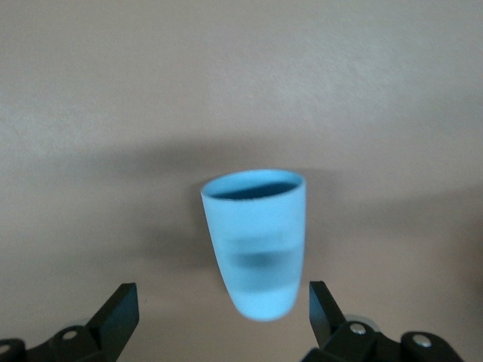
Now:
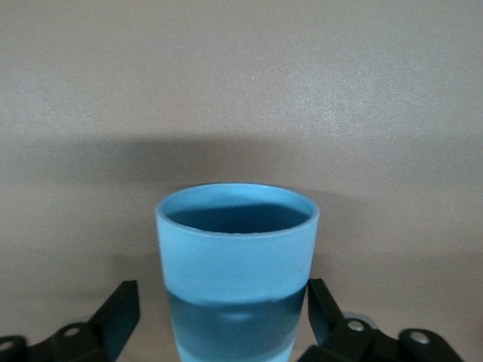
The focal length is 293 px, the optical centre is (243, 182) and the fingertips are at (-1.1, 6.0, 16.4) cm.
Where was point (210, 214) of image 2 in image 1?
[234, 195]
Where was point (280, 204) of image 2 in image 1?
[280, 182]
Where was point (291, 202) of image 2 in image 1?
[287, 178]
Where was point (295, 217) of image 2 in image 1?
[291, 189]
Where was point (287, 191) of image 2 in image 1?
[284, 171]
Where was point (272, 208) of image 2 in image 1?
[275, 185]
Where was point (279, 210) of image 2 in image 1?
[280, 185]
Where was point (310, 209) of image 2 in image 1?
[301, 182]
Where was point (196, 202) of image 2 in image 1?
[220, 187]
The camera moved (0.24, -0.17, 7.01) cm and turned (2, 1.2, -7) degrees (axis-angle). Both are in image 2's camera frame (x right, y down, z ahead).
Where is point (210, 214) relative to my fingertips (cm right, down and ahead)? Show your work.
In image 1: (234, 195)
Lens distortion: small, but there's too little parallax to triangulate reliably
Estimated depth ≈ 17.7 cm
Right of the camera = (x − centre x) × depth / focal length = (210 − 243) × 17.7 / 293 = -2.0 cm
Down from the camera = (y − centre y) × depth / focal length = (214 − 182) × 17.7 / 293 = 1.9 cm
From the fingertips = (right, down, depth) − fingertips = (-2.0, 1.9, 17.7) − (-1.1, 6.0, 16.4) = (-0.9, -4.1, 1.3) cm
If I closed now, would that point be between the fingertips? no
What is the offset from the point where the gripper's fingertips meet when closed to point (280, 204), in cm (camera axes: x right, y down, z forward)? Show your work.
In image 1: (280, 182)
Lens distortion: small
Corrected for the turn = (280, 182) rotated by (-2, -1.2, 7) degrees = (273, 196)
Parallax in y = 196 − 204 = -8 px, too small to triangulate
Estimated depth ≈ 17.4 cm
Right of the camera = (x − centre x) × depth / focal length = (280 − 243) × 17.4 / 293 = 2.2 cm
Down from the camera = (y − centre y) × depth / focal length = (204 − 182) × 17.4 / 293 = 1.3 cm
From the fingertips = (right, down, depth) − fingertips = (2.2, 1.3, 17.4) − (-1.1, 6.0, 16.4) = (3.3, -4.7, 1.0) cm
If I closed now, would that point be between the fingertips? no
